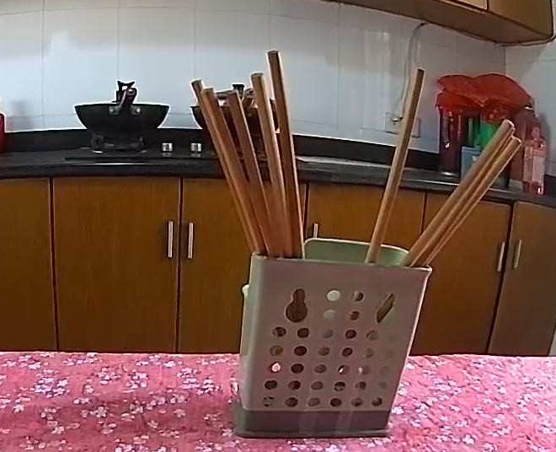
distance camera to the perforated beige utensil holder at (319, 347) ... 37 cm.
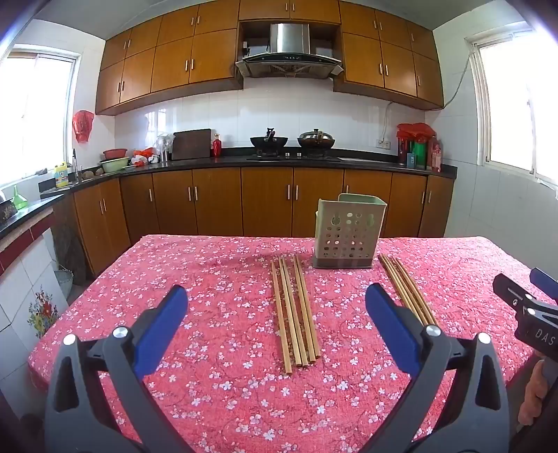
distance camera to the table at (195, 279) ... 38 cm.
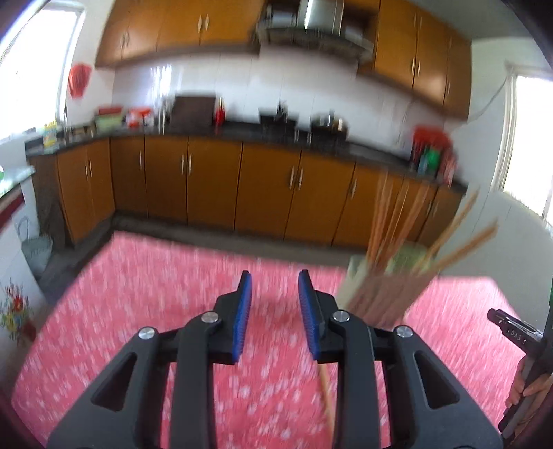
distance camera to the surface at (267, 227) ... 159 cm.
